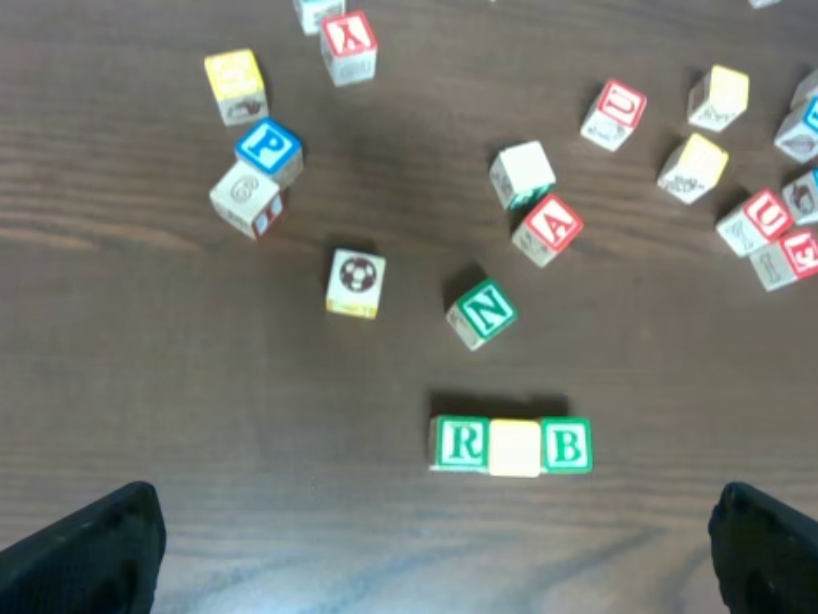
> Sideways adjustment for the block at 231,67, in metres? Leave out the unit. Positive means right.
-0.123
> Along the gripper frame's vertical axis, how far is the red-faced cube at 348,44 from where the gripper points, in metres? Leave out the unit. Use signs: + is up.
0.069
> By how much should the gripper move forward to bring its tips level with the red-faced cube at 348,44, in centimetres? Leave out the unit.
33.4
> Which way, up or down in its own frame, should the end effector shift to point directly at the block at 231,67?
up
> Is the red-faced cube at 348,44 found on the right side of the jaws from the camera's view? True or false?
false
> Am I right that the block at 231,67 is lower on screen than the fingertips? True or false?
false
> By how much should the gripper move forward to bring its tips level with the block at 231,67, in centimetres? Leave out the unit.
30.8
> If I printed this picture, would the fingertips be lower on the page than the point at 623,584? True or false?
false
